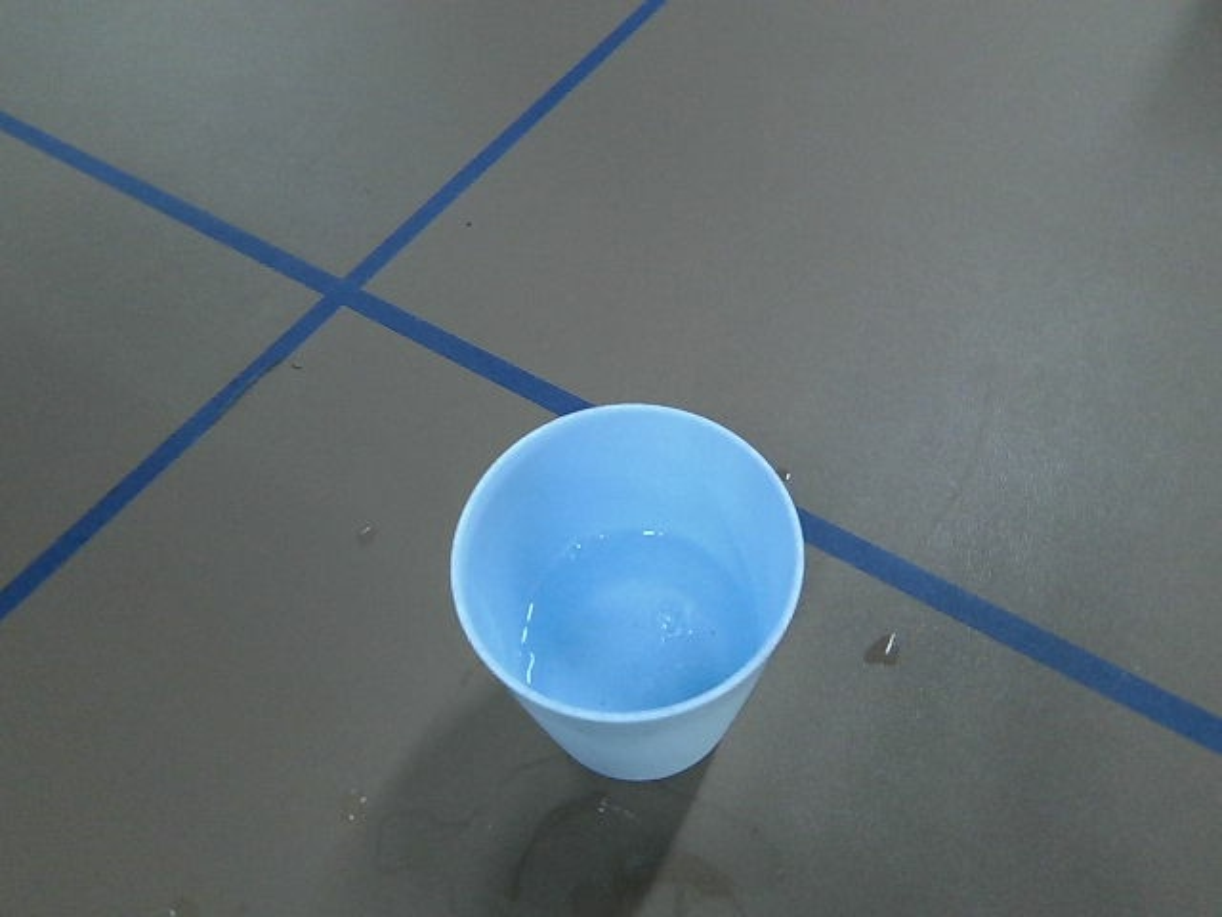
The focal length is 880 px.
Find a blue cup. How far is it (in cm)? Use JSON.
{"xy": [625, 562], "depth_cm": 25.9}
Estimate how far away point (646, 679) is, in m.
0.25
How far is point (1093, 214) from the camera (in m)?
0.35
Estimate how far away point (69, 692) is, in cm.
26.9
